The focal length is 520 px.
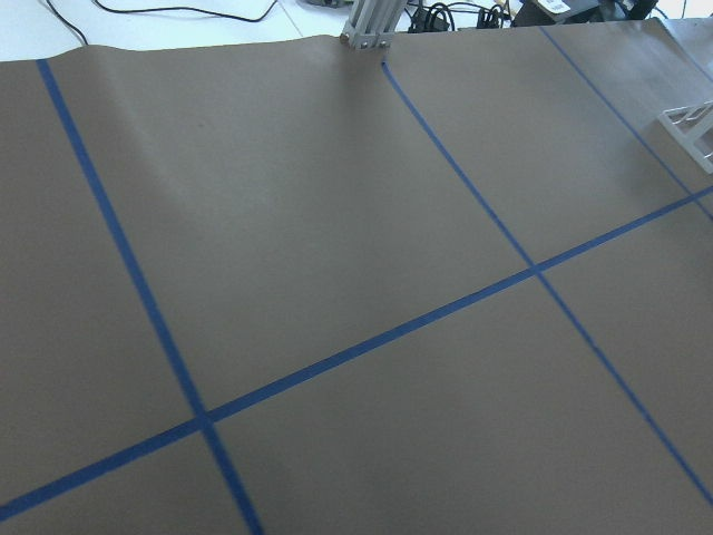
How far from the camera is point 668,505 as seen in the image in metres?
0.474

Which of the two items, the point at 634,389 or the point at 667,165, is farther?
the point at 667,165

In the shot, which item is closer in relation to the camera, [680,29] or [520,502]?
[520,502]

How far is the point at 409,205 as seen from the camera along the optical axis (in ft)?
1.875

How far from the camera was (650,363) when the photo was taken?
0.559m

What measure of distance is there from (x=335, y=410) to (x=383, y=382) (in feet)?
0.168

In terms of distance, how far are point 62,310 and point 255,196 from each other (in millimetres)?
199

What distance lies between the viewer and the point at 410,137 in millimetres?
633

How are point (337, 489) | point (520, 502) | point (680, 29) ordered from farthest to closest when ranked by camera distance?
point (680, 29), point (520, 502), point (337, 489)

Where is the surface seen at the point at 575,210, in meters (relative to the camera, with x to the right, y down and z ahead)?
(0.277, -0.077, 0.659)

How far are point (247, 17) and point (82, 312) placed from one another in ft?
1.994

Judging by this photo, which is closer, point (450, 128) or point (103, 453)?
point (103, 453)

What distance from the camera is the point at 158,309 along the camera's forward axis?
422 millimetres

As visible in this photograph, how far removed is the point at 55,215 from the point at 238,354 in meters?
0.197

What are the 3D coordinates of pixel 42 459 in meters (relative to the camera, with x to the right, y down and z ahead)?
(-0.210, 0.126, 0.344)

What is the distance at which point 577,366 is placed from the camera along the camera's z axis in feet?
1.729

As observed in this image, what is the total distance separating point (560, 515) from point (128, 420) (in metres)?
0.356

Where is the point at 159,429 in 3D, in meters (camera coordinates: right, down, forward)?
(-0.143, 0.115, 0.376)

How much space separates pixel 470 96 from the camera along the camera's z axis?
0.718 m

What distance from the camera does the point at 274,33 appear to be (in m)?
0.824

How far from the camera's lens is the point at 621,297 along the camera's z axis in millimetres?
601

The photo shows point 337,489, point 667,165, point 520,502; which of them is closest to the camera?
point 337,489

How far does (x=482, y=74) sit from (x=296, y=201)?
400 millimetres
